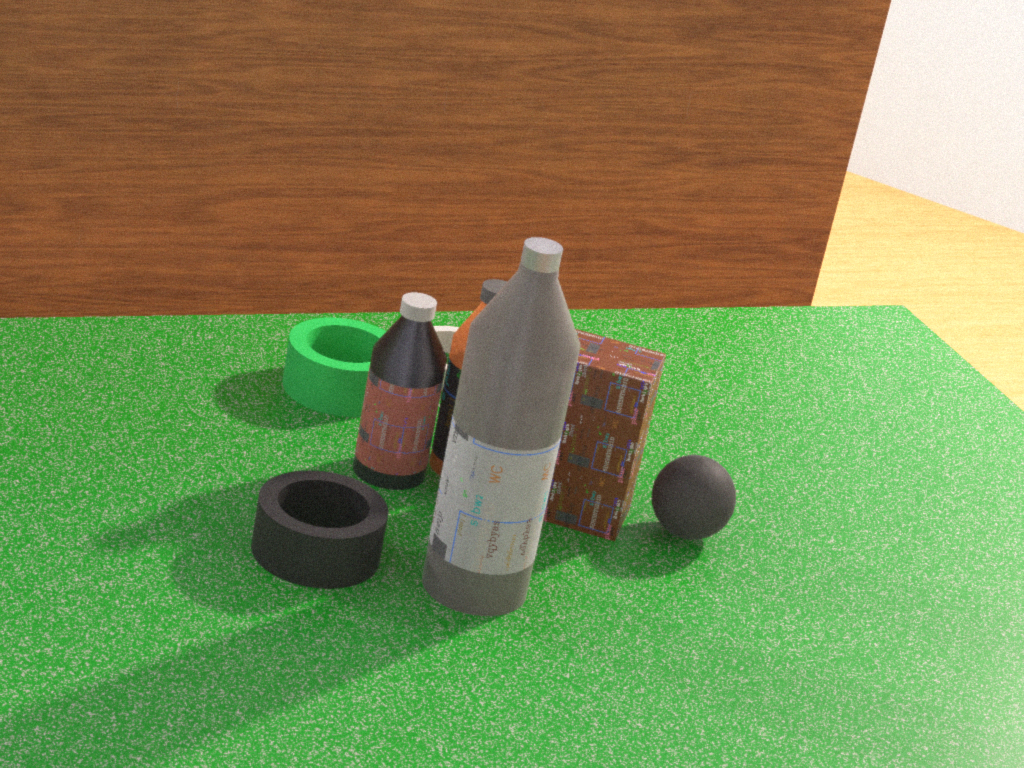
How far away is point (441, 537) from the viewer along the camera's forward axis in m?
1.869

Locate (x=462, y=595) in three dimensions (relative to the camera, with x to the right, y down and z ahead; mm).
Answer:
(-40, 170, 1873)

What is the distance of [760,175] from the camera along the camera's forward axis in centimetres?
269.0

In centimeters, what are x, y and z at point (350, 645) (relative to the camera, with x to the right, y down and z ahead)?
(-12.6, 20.4, 180.9)

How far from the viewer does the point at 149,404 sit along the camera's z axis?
209.4 cm

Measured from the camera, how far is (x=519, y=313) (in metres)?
1.778

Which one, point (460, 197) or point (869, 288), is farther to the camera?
point (869, 288)

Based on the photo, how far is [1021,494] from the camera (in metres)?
2.248

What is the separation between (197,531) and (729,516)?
0.464 meters

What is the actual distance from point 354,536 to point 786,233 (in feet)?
3.400

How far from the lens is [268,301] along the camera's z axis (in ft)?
8.264

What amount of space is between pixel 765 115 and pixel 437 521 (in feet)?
3.115

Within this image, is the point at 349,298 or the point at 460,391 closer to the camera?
the point at 460,391

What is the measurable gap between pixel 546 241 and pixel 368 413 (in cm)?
30.6

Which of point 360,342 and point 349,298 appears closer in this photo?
point 360,342

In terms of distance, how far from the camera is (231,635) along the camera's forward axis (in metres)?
1.792

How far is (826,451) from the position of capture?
2254 millimetres
